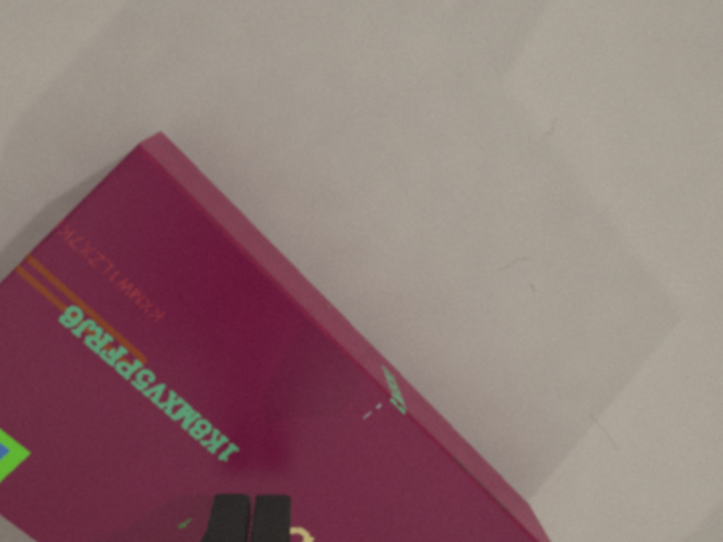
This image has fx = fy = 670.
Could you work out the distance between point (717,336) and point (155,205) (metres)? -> 0.14 m.
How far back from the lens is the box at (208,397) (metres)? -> 0.13 m.
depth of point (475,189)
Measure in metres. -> 0.15 m.
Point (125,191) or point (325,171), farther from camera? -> Point (325,171).
